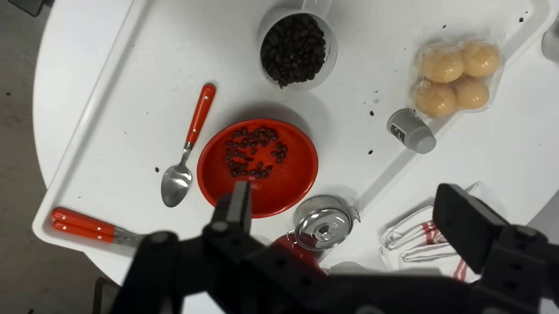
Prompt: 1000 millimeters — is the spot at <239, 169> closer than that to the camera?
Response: yes

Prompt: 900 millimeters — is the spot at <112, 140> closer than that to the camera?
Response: yes

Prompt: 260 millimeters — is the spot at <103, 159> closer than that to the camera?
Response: no

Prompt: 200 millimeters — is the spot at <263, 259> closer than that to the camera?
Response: yes

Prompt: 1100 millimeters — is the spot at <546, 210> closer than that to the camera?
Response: yes

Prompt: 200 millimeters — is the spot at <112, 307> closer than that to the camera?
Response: yes

